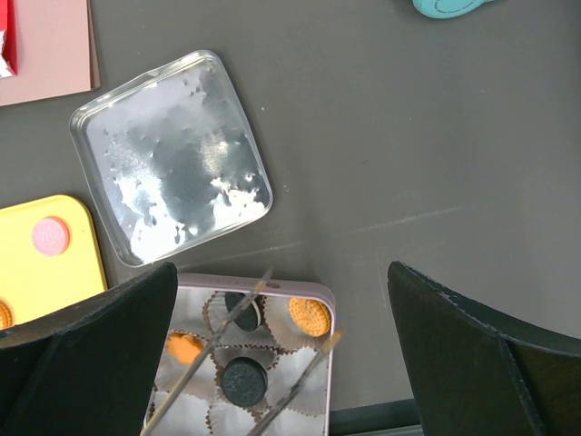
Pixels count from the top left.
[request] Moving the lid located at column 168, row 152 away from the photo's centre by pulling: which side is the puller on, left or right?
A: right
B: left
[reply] B
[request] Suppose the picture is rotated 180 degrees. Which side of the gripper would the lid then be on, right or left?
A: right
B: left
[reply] A
